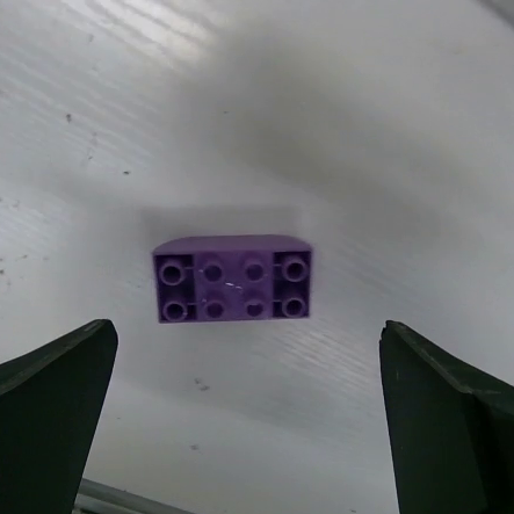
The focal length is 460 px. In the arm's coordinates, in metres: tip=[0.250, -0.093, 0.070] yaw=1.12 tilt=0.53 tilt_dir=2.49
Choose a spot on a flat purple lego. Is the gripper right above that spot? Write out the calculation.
Flat purple lego: at (233, 284)
Spot straight below the gripper: (229, 292)
Gap right in the image ≈ 0.002 m
Gap up in the image ≈ 0.003 m
Image right, in the arm's axes = (cos(yaw), sin(yaw)) = (cos(1.12), sin(1.12)) = (0.436, 0.900)
Image up, in the arm's axes = (-sin(yaw), cos(yaw)) = (-0.900, 0.436)
Move = gap right × image right + gap up × image up = 0.002 × (0.436, 0.900) + 0.003 × (-0.900, 0.436) = (-0.002, 0.003) m
Target = tip + move = (0.250, -0.093) + (-0.002, 0.003) = (0.248, -0.090) m
Distance to move = √((-0.002)² + 0.003²) = 0.004 m
Lined up (within 0.02 m)? 0.004 < 0.02, so yes
